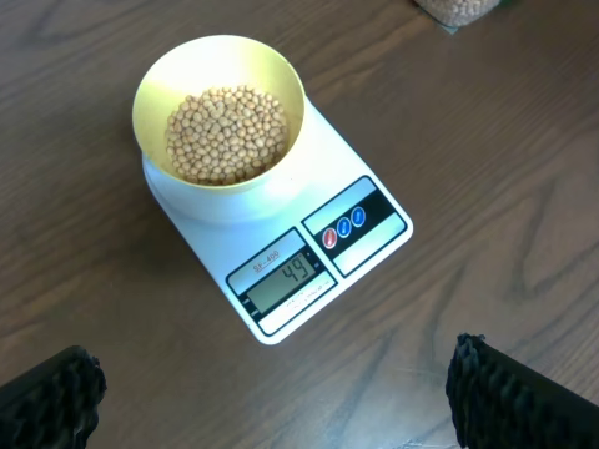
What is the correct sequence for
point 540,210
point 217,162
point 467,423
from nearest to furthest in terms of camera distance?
point 467,423, point 217,162, point 540,210

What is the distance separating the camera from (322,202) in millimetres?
323

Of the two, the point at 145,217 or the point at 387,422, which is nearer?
the point at 387,422

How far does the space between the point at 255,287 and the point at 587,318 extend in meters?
0.260

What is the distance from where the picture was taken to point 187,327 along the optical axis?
31.0cm

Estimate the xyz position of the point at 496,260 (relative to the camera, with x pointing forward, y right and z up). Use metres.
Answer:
(0.338, 0.159, -0.029)

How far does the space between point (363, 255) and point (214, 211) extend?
0.394ft

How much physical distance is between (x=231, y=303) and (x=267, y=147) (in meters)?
0.119

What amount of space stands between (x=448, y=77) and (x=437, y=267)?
0.602 ft

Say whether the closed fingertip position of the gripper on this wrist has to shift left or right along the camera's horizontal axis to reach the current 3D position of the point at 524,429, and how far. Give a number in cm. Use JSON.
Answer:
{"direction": "right", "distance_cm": 4.7}

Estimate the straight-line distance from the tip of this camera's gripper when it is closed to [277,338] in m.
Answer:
0.209

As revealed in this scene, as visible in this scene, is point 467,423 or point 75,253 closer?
point 467,423

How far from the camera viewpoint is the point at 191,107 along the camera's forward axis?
1.010 feet

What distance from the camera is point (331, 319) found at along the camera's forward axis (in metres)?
0.317

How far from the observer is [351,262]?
317mm

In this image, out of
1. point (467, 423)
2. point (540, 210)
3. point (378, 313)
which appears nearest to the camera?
point (467, 423)

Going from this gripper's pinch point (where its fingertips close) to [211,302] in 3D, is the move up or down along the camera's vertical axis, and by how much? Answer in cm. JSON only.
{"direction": "down", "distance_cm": 2.8}

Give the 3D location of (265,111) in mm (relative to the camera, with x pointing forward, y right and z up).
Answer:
(312, -27, 87)

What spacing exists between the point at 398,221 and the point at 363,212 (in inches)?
1.14

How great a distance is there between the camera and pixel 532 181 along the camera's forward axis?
1.184ft

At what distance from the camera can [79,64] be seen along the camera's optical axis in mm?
377

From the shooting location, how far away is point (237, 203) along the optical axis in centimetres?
29.7

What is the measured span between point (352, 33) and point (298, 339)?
29.5 cm

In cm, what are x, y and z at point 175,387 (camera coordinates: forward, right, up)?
(29.7, -9.3, -12.2)

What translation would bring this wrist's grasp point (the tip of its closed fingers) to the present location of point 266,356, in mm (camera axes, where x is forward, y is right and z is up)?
(212, -19, -66)

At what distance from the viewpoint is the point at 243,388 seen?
0.299 m

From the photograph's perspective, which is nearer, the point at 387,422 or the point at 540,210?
the point at 387,422
